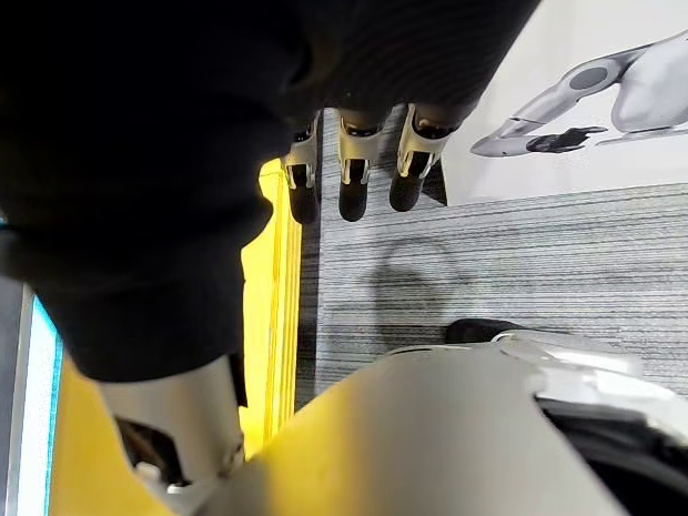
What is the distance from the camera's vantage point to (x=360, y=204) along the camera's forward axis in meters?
0.197

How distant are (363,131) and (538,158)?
34.6 centimetres

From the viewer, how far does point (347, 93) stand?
74 millimetres

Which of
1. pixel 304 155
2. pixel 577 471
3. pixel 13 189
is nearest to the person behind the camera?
pixel 13 189

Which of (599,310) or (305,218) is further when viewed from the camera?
(599,310)

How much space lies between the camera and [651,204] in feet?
1.594

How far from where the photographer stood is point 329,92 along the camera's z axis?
7.1 cm

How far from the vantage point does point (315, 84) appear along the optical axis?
6.4cm

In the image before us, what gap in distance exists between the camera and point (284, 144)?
6.5cm

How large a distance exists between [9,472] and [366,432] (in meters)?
1.101

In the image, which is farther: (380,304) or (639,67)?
(380,304)

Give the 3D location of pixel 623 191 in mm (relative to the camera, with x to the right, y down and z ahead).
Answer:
(402, -96, 499)

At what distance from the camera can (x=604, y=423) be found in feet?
0.403

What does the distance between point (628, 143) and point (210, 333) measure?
47.8cm

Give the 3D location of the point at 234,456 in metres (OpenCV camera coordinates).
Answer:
(-0.027, 0.048, 0.079)

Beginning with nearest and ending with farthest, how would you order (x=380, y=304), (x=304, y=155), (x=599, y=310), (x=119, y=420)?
(x=119, y=420) → (x=304, y=155) → (x=599, y=310) → (x=380, y=304)

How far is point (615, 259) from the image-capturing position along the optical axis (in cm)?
49.6

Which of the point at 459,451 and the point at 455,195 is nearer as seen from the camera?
the point at 459,451

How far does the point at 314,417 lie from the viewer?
90 mm

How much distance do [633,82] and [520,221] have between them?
29.0cm

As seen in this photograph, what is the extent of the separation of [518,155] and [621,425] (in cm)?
34.4

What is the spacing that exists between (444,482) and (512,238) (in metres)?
0.550

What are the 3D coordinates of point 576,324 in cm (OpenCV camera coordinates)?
(34.5, 9.9, 50.7)
